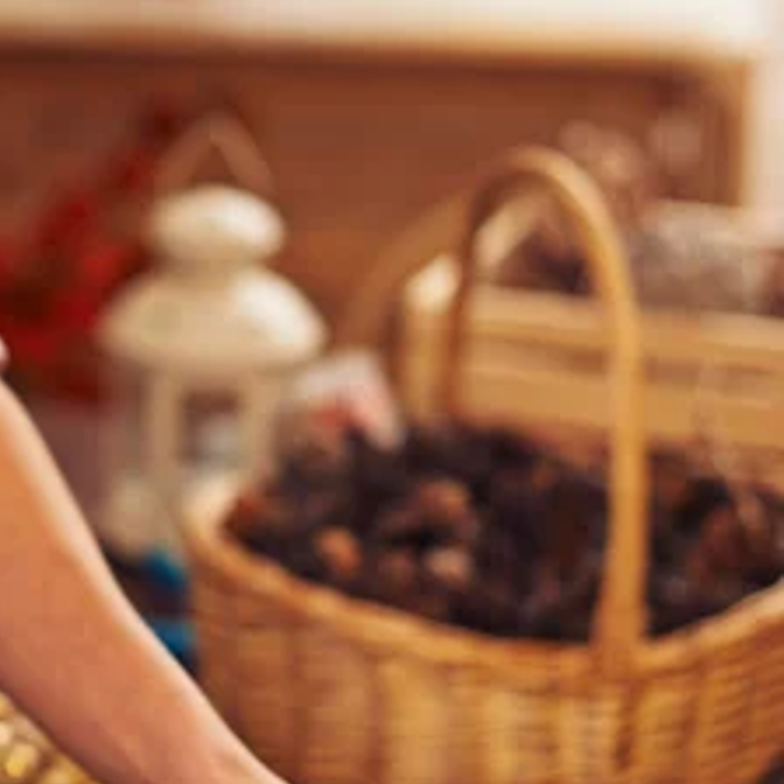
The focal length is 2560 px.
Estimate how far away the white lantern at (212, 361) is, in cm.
206.8
